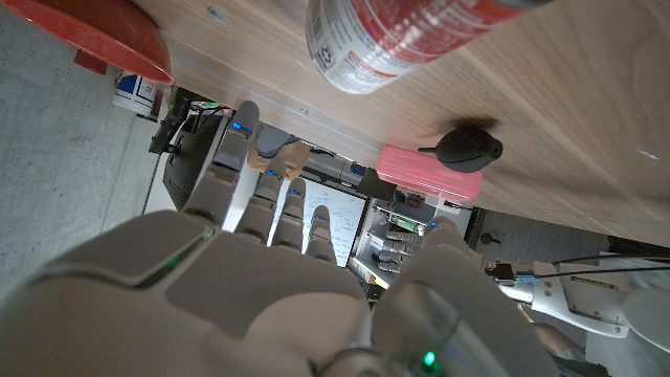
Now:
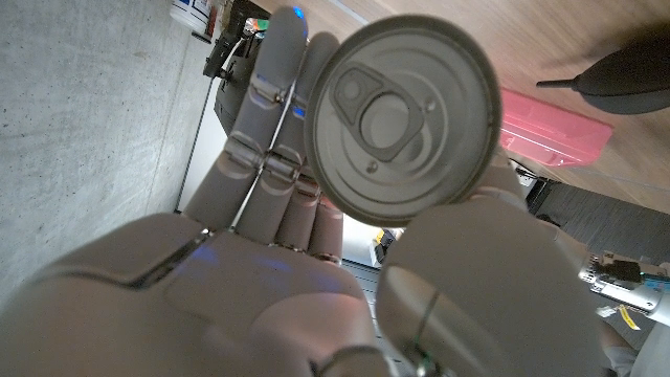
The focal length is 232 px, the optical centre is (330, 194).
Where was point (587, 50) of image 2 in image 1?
[437, 130]
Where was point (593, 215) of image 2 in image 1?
[521, 228]
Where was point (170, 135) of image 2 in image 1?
[112, 212]
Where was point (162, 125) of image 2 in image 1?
[103, 203]
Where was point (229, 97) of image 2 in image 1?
[179, 170]
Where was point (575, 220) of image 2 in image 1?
[510, 234]
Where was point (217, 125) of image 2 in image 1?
[166, 196]
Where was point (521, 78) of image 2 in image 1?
[410, 143]
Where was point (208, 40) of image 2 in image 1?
[154, 119]
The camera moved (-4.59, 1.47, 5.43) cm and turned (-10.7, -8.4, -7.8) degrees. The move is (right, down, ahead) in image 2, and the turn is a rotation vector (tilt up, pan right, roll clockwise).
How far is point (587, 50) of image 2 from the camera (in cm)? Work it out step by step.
In image 1: (437, 130)
Lens distortion: small, but non-square pixels can throw off triangulation
Depth: about 23.5 cm
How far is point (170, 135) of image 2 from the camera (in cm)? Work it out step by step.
In image 1: (112, 212)
Lens distortion: small
Corrected for the turn = (112, 212) rotated by (10.7, 8.4, 7.8) degrees = (169, 144)
Shift in y = 144 - 135 = 9 px, too small to triangulate
Depth: about 158.7 cm
